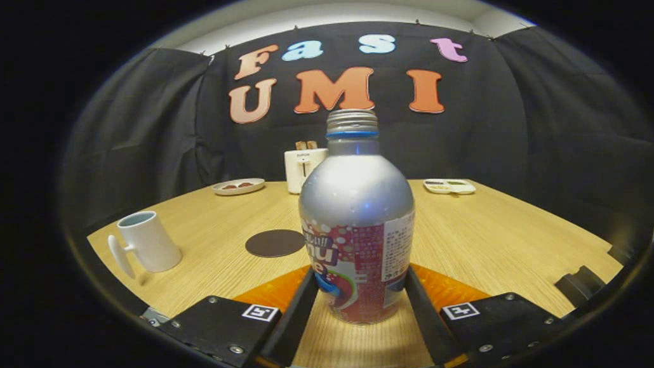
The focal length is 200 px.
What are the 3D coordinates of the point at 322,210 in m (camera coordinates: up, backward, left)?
(-0.016, -0.103, 0.003)

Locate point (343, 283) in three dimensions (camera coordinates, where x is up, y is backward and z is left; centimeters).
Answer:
(-7.0, -11.1, -0.8)

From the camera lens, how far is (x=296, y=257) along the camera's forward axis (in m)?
0.27

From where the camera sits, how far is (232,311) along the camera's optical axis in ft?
0.22

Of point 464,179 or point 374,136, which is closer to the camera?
point 374,136

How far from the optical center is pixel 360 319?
12.0 cm

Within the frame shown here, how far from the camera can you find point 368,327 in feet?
0.42

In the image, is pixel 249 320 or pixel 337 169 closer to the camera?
pixel 249 320

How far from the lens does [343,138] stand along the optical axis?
0.353 feet

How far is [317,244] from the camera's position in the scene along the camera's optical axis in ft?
0.36

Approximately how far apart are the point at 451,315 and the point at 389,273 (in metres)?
0.05

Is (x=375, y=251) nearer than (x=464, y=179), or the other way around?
(x=375, y=251)

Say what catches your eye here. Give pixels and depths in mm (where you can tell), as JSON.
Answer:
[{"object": "wooden table", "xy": [501, 238]}, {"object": "silver bottle", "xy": [357, 213], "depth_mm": 96}, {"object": "white cup", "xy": [148, 240]}, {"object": "white tray", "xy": [449, 186]}, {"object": "dark round coaster", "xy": [273, 243]}, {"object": "white toaster", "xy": [303, 169]}]

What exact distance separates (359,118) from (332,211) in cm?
5.8

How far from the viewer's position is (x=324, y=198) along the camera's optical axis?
4.07 inches

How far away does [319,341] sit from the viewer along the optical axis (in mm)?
116

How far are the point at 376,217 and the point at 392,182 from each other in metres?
0.02

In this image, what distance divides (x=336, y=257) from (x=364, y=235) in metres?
0.02
